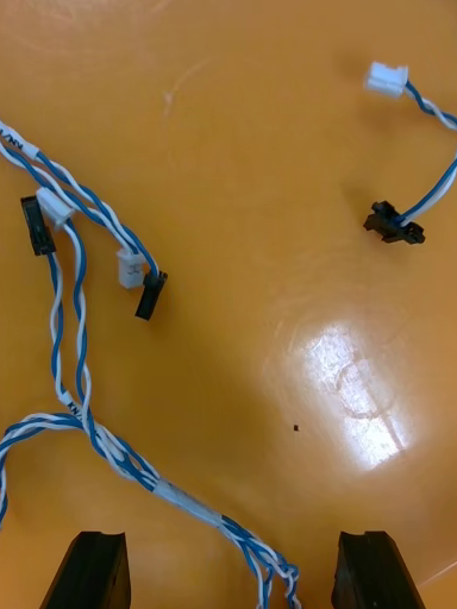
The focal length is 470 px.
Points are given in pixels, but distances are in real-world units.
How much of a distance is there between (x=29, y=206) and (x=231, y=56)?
0.055 meters

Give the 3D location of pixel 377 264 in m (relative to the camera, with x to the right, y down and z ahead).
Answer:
(0.038, -0.010, 0.121)

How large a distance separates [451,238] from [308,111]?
0.050 metres

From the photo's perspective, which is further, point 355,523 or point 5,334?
point 355,523

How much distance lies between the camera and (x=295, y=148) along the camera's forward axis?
0.112m

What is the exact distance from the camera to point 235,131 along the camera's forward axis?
109mm

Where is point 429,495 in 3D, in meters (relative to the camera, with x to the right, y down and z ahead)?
(0.061, 0.058, 0.139)

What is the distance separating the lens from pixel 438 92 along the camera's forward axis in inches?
4.45

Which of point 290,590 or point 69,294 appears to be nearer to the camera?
point 69,294

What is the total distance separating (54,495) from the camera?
0.403ft

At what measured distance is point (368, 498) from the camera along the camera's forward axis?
13.7cm

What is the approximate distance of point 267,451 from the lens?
12.8 centimetres

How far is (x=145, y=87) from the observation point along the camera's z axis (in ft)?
0.342

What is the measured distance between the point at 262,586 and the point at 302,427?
0.045 meters

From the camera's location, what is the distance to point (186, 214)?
0.111 m

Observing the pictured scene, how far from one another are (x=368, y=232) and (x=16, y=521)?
4.69 inches

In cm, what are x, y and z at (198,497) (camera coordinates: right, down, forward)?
(-0.8, 5.4, 12.8)

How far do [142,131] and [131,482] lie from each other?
0.291 ft

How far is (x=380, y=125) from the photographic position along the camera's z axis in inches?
4.45

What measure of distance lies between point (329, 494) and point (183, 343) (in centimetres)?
6.3

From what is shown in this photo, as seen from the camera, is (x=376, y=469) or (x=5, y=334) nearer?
(x=5, y=334)
